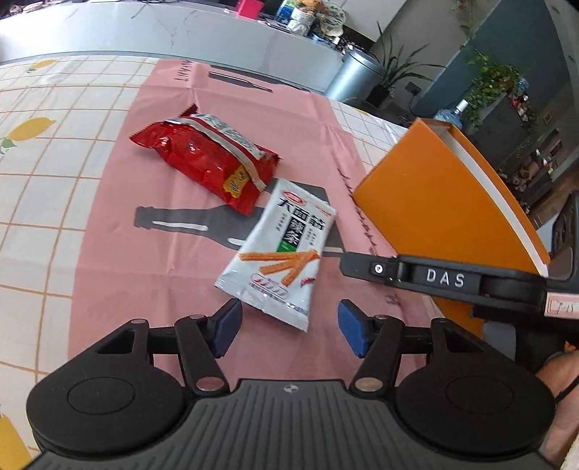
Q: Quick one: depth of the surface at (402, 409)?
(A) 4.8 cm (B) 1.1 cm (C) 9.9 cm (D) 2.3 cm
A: A
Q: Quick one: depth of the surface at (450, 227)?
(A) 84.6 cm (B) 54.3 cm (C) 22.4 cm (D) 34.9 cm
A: C
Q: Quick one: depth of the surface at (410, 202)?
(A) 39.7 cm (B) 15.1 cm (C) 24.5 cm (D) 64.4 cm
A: C
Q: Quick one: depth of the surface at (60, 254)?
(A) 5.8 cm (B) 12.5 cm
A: B
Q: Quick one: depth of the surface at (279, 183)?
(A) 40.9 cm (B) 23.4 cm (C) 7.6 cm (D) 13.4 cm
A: B
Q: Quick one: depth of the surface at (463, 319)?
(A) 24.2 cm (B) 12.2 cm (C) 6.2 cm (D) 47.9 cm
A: A
